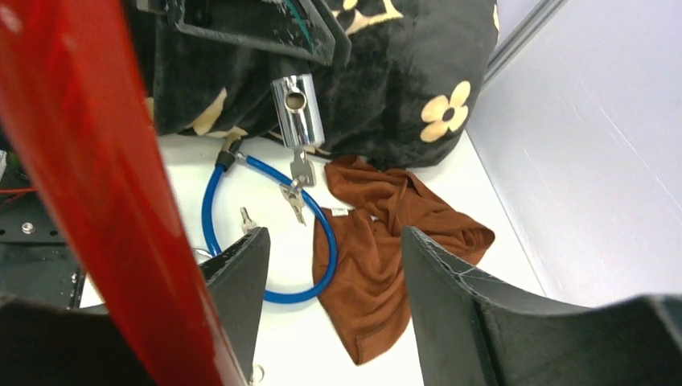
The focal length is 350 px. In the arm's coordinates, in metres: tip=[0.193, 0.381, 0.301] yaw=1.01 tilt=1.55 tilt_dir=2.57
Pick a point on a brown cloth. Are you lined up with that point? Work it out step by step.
Brown cloth: at (363, 299)
Where the gripper would land, going straight down: (220, 365)
Offset right in the picture: about 0.160 m
Offset up in the picture: about 0.087 m
Picture right, in the arm's axes = (cos(yaw), sin(yaw)) = (cos(1.01), sin(1.01)) = (0.532, 0.847)
Picture up, in the arm's axes = (-sin(yaw), cos(yaw)) = (-0.847, 0.532)
Move = offset right * picture right + offset up * picture up = 0.160 * (0.532, 0.847) + 0.087 * (-0.847, 0.532) = (0.011, 0.182) m
Goal = tip + move = (0.193, 0.381) + (0.011, 0.182) = (0.204, 0.563) m
Distance to move = sqrt(0.011^2 + 0.182^2) = 0.182 m
Lined up (within 0.02 m)? 0.182 >= 0.02, so no
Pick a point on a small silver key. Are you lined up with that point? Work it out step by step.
Small silver key: at (301, 165)
Where the gripper would land, going straight down: (220, 365)
Offset right in the picture: about -0.006 m, after correcting for the viewing angle (in raw pixels, the point is right of the landing spot)
Offset up in the picture: about 0.068 m
Picture right, in the arm's axes = (cos(yaw), sin(yaw)) = (cos(1.01), sin(1.01)) = (0.532, 0.847)
Picture up, in the arm's axes = (-sin(yaw), cos(yaw)) = (-0.847, 0.532)
Move = offset right * picture right + offset up * picture up = -0.006 * (0.532, 0.847) + 0.068 * (-0.847, 0.532) = (-0.061, 0.031) m
Goal = tip + move = (0.193, 0.381) + (-0.061, 0.031) = (0.132, 0.412) m
Distance to move = sqrt((-0.061)^2 + 0.031^2) = 0.068 m
Lined up (within 0.02 m)? 0.068 >= 0.02, so no
